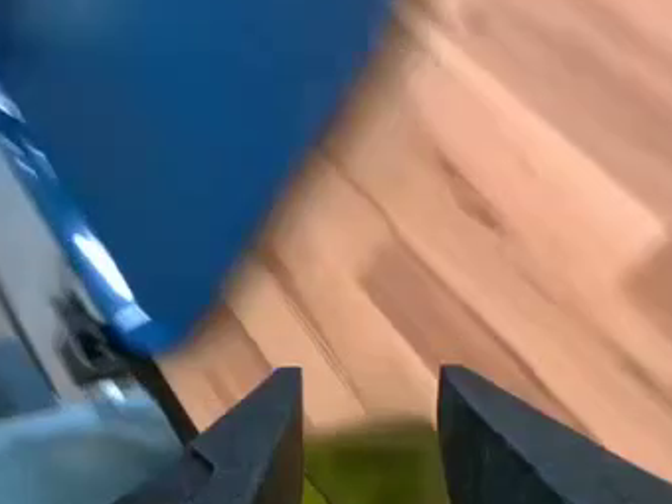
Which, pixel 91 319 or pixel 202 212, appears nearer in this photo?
pixel 202 212

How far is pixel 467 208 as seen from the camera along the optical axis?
1.084 feet

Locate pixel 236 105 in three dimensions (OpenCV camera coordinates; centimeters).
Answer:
(-6.6, -9.6, 42.8)

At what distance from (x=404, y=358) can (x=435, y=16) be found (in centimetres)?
18.2

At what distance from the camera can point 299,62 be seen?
394 mm

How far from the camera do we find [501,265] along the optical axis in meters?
0.320

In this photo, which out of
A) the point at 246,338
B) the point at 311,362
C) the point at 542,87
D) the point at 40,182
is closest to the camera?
the point at 542,87

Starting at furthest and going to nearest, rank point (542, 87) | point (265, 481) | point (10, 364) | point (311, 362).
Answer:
point (10, 364), point (311, 362), point (542, 87), point (265, 481)

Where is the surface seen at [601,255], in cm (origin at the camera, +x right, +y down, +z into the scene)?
(11.9, 0.2, 29.2)

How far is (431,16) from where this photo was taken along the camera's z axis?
338mm

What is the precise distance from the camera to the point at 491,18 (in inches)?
12.55

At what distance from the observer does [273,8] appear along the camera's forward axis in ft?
1.327

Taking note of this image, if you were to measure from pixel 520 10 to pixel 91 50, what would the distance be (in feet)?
1.197

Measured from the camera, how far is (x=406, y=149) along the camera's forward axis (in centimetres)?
35.1

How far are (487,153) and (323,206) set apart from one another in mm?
107

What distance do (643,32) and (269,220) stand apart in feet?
0.755

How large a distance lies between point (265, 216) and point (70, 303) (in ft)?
0.710

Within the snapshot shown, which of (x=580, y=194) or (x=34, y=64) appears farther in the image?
(x=34, y=64)

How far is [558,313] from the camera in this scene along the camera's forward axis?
0.998ft

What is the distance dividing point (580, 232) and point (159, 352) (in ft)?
0.987

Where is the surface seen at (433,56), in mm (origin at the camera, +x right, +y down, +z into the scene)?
(50, -101, 339)

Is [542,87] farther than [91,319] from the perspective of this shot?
No

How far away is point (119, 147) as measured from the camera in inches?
20.13
